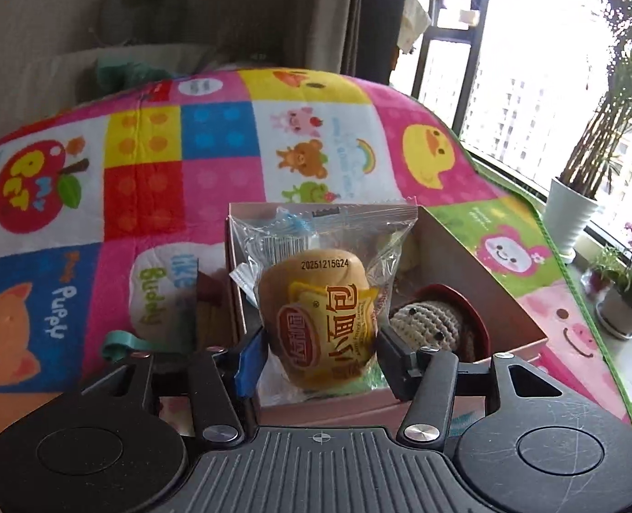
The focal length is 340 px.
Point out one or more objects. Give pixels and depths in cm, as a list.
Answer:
- packaged bread bun (319, 311): 11.5 cm
- open pink box (470, 270): 26.8 cm

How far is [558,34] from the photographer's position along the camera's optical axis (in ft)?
4.698

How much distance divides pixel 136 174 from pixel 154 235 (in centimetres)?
8.0

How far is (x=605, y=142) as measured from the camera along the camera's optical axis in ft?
3.840

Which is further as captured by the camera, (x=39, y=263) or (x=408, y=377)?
(x=39, y=263)

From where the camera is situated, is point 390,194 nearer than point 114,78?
Yes

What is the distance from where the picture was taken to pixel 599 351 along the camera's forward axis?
27.0cm

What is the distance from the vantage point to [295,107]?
451mm

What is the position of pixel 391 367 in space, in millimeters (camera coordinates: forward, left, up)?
(106, -24, -36)

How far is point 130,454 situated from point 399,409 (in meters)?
0.138

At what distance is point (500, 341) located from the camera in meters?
0.230

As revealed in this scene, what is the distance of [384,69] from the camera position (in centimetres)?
98.9

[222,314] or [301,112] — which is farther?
[301,112]

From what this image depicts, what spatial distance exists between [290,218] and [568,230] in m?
1.742

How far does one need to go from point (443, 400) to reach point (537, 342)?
0.161 metres

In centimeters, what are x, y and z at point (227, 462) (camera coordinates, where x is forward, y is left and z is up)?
(5.3, 1.6, -3.8)

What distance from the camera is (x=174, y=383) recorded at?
86 millimetres

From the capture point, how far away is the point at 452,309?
202 millimetres
